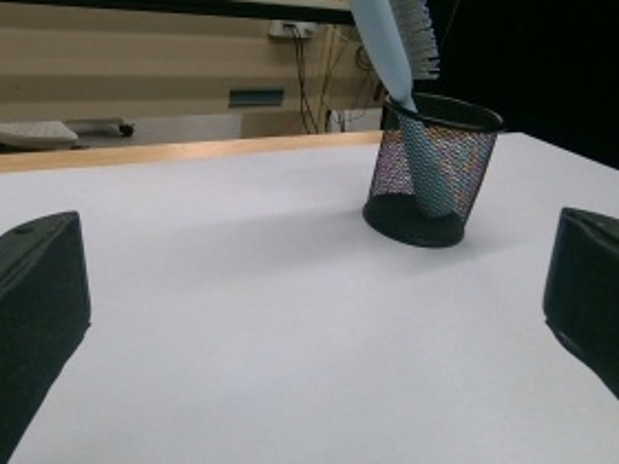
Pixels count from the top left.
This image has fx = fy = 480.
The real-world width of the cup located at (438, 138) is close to 3.0 inches.
